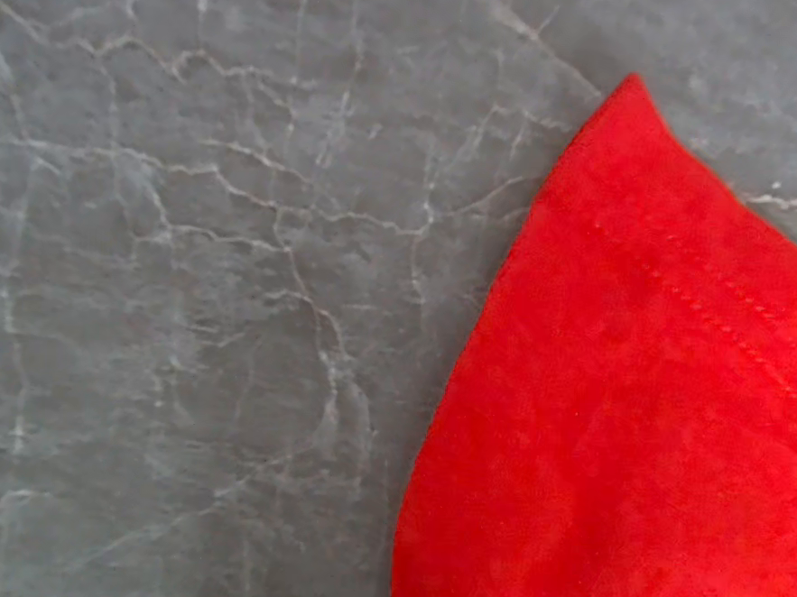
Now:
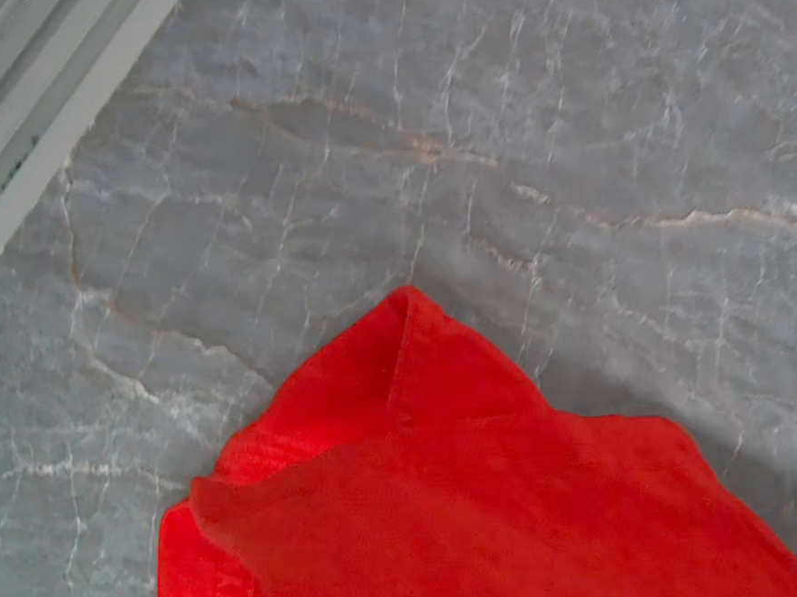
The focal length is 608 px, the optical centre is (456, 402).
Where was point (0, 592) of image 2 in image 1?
out of view
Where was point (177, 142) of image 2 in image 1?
out of view
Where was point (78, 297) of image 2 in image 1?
out of view
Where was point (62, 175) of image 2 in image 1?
out of view
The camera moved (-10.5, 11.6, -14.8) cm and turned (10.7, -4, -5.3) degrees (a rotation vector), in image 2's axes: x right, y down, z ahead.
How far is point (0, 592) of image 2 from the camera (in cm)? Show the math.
Same point in image 1: out of view, so can't triangulate
Depth ≈ 18.3 cm
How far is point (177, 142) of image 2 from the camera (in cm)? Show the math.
Same point in image 1: out of view, so can't triangulate
Depth ≈ 21.5 cm
